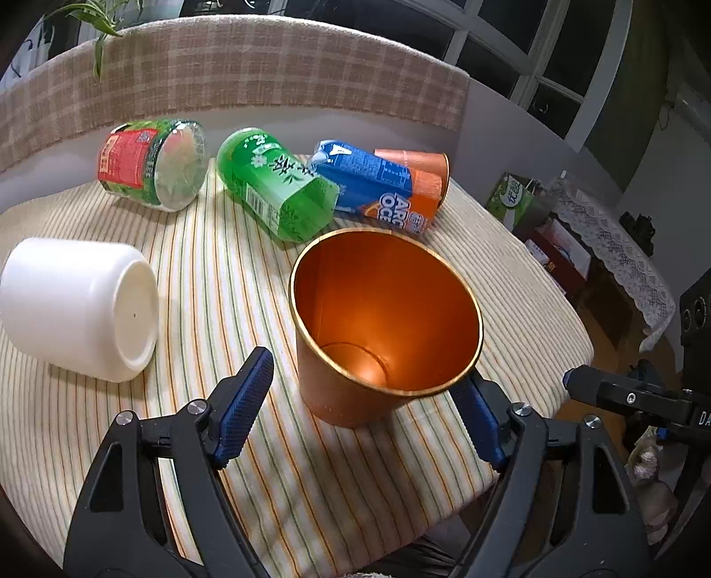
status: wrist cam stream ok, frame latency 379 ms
(1) Could you estimate how far the red-green jar at (155, 165) is from the camera?
Solution: about 0.151m
(2) Which sits closer to the camera, the surface at (421, 453) or the surface at (159, 213), in this frame?
Solution: the surface at (421, 453)
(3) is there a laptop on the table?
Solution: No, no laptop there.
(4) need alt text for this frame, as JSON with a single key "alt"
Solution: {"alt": "Gripper reaching around a copper-colored cup on a striped tablecloth, with other containers lying on their sides nearby"}
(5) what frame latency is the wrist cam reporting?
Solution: The wrist cam is reporting a frame latency of 379 ms.
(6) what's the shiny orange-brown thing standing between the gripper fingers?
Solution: It's a copper-colored metal cup.
(7) Need the closer of the blue-orange carton at (373, 192) and the green bottle at (275, 192) to the camera.
Solution: the green bottle
